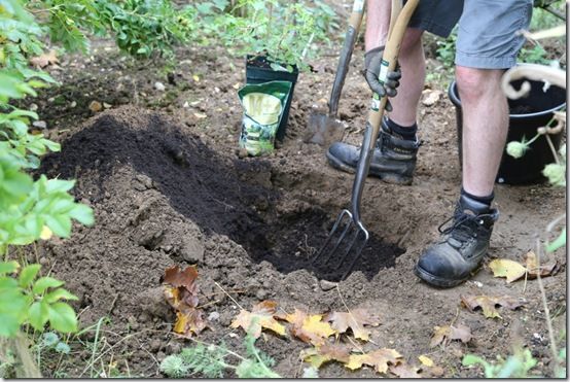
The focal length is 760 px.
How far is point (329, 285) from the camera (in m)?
3.10
